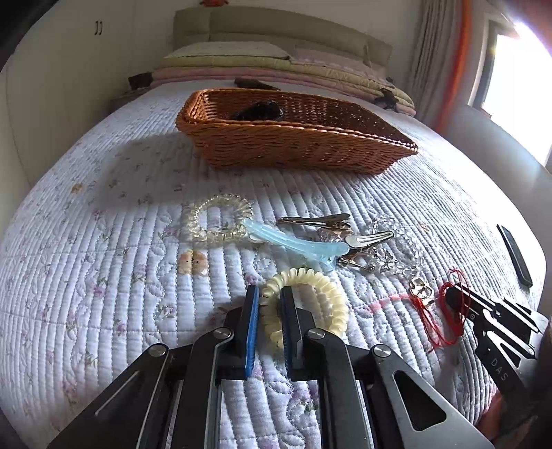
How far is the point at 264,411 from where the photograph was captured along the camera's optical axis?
8.2 cm

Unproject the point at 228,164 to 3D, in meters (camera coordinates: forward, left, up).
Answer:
(0.212, 0.044, 0.075)

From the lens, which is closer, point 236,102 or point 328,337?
point 328,337

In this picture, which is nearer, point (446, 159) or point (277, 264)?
point (277, 264)

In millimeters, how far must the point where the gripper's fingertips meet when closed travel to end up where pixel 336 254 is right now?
52

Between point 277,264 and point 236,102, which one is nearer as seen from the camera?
point 277,264

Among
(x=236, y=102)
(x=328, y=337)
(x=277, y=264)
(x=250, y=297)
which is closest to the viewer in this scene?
(x=328, y=337)

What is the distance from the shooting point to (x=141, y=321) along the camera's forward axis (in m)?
0.104

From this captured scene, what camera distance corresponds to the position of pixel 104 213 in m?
0.156

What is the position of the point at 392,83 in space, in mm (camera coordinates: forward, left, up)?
(1535, -1279, 1601)

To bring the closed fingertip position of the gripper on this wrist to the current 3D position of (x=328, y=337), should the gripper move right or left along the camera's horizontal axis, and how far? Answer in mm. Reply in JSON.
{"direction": "right", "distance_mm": 23}

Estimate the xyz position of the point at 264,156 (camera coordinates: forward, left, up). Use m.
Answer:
(0.209, 0.006, 0.081)

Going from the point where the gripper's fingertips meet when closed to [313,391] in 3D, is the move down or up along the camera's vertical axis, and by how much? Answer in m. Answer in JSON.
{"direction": "down", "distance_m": 0.049}

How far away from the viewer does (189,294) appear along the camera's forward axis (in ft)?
0.399

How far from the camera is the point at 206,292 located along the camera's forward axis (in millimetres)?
125

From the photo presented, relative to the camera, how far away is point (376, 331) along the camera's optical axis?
11.8cm

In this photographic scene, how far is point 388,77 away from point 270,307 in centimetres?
247.4

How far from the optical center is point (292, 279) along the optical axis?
135mm

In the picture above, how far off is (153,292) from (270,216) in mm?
109

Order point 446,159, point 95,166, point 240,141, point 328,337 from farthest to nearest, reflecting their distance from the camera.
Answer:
1. point 446,159
2. point 95,166
3. point 240,141
4. point 328,337

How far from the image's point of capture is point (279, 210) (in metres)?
0.185

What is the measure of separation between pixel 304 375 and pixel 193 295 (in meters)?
0.083

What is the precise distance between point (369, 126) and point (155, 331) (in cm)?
37.7

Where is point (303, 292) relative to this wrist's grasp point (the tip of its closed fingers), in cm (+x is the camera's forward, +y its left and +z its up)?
(0.3, -2.1, -0.2)

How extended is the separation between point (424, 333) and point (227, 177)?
22.8 cm

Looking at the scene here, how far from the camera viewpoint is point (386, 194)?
23.2 centimetres
